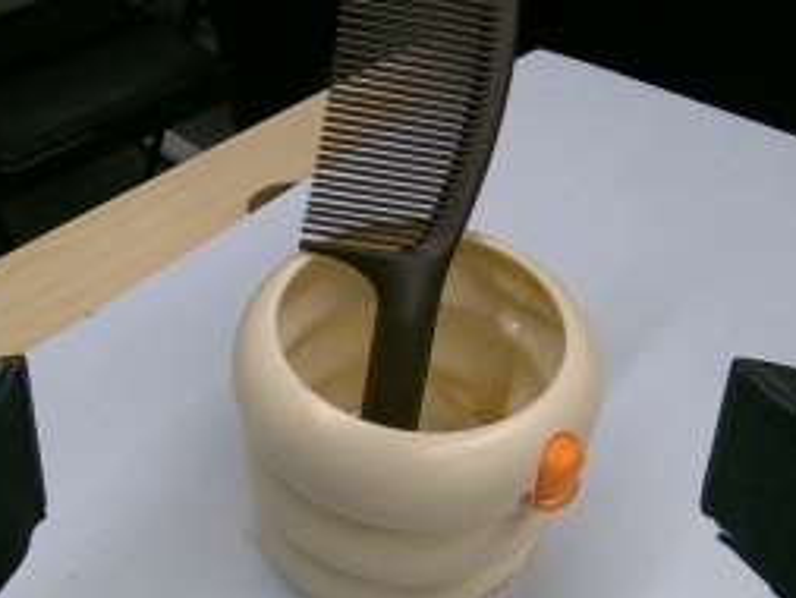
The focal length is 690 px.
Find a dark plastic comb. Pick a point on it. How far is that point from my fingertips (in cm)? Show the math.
Where the fingertips would meet: at (385, 390), depth ~ 11.2 cm
Dark plastic comb: at (416, 190), depth ~ 19.2 cm
Ahead = object depth - fingertip depth = 19.2 - 11.2 = 8.0 cm
Right of the fingertips ~ 1.6 cm
Down from the fingertips ~ -5.5 cm
Straight-line distance = sqrt(ahead**2 + right**2 + down**2) = sqrt(8.0**2 + 1.6**2 + (-5.5)**2) = 9.8 cm
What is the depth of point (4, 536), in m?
0.083
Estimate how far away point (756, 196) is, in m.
0.389
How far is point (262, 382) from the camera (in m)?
0.177
